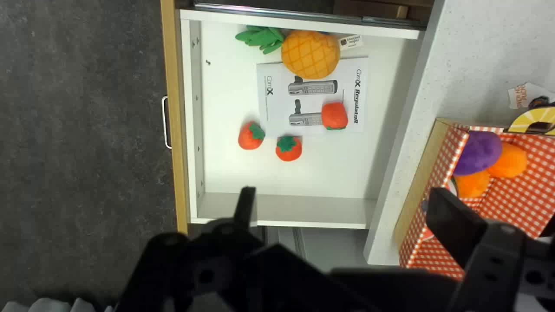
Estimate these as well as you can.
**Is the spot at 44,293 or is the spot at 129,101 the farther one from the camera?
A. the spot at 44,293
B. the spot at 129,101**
A. the spot at 44,293

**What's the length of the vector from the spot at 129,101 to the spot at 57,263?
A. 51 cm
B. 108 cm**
B. 108 cm

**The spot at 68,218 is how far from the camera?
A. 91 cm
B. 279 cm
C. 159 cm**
C. 159 cm

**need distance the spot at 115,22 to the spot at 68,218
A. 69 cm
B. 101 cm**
B. 101 cm

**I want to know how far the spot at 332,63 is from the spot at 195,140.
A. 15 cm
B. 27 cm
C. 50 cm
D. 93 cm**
B. 27 cm

